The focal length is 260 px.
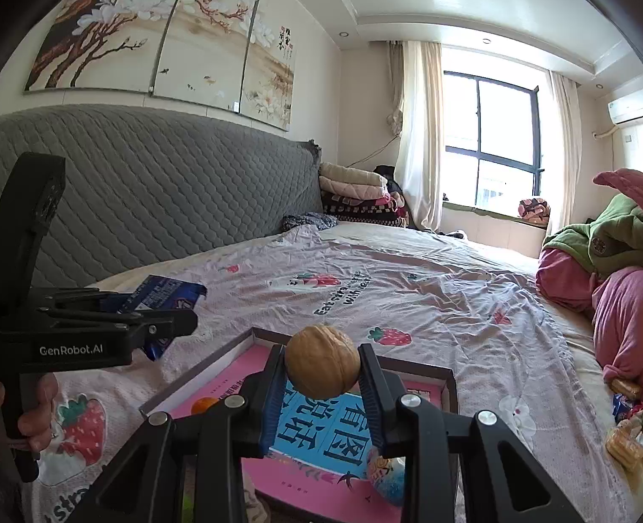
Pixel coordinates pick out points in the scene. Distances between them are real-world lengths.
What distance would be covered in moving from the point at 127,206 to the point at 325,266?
25.85 inches

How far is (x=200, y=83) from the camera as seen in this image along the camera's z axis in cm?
99.2

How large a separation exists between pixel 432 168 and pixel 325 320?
2403mm

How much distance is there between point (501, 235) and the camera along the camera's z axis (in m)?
2.334

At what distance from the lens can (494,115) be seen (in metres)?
2.522

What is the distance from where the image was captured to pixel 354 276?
69.3 cm

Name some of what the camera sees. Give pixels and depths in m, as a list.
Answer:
- smooth pink-lined card tray (447, 380): 0.281 m

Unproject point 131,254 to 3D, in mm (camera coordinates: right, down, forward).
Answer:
(-594, -37, 654)

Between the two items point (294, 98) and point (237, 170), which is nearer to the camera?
point (237, 170)

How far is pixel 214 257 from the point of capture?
79.0cm

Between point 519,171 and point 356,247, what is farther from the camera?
point 519,171

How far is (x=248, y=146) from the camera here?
3.884 feet

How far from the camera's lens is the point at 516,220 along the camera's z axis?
2.213 metres

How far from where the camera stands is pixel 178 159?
80.6 centimetres

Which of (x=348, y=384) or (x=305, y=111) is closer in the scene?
(x=348, y=384)

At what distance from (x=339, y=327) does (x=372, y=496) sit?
0.315 meters

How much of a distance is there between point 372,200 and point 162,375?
71.38 inches

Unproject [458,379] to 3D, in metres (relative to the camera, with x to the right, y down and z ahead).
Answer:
(0.198, 0.165, 0.308)
